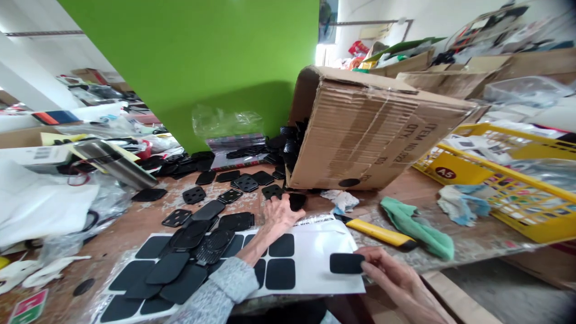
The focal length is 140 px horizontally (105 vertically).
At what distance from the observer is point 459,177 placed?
429mm

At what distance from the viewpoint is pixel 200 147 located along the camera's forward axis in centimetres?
63.2

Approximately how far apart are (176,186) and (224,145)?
271 mm

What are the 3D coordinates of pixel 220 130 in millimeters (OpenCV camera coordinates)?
(-270, -169, 574)

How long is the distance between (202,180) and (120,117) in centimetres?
96.6

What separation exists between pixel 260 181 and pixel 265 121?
1.107ft

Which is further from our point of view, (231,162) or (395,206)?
(231,162)

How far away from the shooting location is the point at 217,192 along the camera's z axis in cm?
48.3

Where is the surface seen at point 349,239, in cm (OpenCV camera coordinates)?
(13.9, 23.2, 31.9)

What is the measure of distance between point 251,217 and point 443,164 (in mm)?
633

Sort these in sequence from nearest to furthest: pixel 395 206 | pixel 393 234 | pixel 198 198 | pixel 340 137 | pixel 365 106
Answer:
pixel 365 106, pixel 340 137, pixel 393 234, pixel 395 206, pixel 198 198

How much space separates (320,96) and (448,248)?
17.74 inches

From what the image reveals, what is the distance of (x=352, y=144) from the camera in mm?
274

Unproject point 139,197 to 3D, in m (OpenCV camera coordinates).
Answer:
(-0.500, 0.159, 0.488)

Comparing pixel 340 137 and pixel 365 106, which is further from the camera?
pixel 340 137

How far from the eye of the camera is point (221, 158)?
61.1 cm

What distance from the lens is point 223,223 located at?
0.372 meters

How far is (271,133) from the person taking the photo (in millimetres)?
654

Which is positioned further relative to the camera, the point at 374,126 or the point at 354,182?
the point at 354,182

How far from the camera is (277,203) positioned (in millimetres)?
338

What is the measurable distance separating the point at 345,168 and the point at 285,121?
0.427m

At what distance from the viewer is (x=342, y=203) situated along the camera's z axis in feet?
1.223

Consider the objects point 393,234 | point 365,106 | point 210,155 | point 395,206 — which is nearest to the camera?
point 365,106
